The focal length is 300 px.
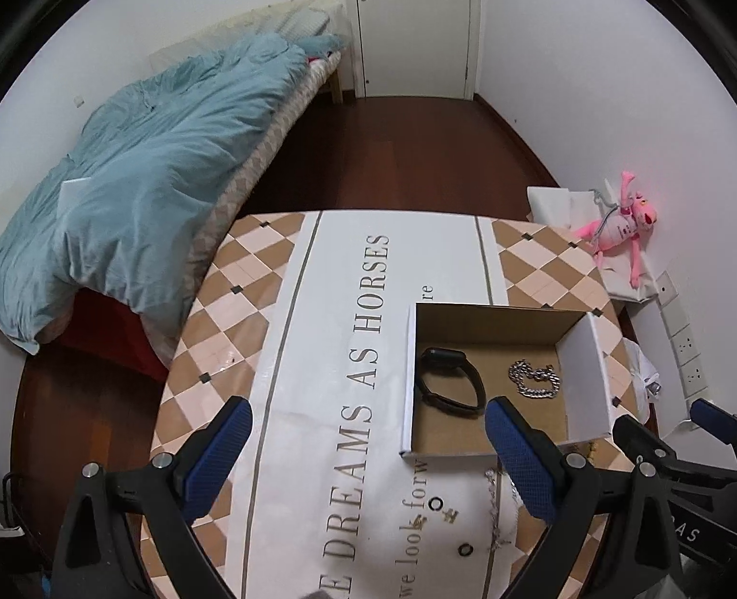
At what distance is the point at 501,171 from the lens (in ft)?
4.115

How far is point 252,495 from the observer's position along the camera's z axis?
0.702ft

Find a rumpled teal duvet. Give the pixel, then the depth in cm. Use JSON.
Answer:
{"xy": [139, 180], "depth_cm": 29.8}

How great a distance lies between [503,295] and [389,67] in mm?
2222

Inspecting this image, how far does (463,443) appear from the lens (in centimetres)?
23.4

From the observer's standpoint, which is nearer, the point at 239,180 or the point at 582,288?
the point at 582,288

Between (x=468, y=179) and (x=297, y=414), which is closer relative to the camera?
(x=297, y=414)

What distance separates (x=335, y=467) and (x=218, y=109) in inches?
27.32

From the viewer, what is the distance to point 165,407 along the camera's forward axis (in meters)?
0.261

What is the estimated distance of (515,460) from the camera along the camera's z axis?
79mm

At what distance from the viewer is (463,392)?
0.261m

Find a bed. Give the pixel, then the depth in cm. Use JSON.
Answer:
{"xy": [250, 146], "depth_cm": 53.8}

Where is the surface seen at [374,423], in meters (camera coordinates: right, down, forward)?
(0.006, 0.113, 0.253)

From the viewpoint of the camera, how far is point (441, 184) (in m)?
1.191

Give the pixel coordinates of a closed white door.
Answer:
(412, 37)

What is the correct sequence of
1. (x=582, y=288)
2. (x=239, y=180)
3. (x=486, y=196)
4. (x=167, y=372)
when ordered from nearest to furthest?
(x=582, y=288)
(x=167, y=372)
(x=239, y=180)
(x=486, y=196)

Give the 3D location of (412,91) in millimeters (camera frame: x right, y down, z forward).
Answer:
(346, -1647, 1873)

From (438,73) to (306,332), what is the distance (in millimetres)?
2341

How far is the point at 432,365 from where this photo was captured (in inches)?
10.94

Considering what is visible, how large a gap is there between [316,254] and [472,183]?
108.9cm
